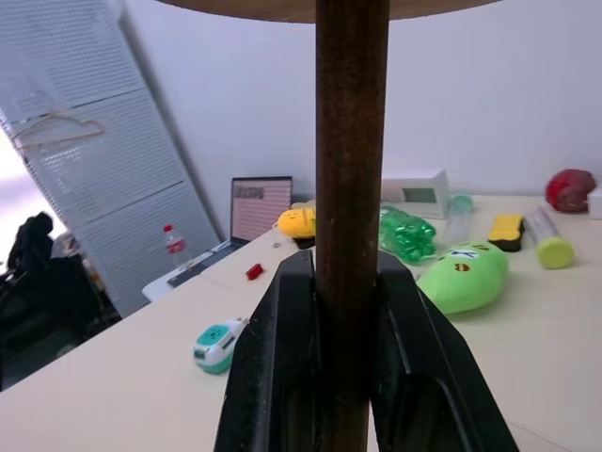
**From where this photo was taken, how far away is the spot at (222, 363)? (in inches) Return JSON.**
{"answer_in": 16.9}

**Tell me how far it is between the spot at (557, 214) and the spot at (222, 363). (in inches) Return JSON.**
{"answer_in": 19.7}

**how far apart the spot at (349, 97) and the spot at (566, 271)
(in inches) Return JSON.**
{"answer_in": 18.2}

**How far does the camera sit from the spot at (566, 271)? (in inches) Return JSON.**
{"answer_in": 16.3}

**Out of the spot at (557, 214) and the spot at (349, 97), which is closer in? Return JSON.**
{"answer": "spot at (349, 97)"}

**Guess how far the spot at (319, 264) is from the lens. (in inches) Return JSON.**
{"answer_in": 2.9}

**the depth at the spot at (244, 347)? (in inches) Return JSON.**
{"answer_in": 2.5}

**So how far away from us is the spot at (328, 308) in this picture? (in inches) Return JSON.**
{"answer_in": 2.9}

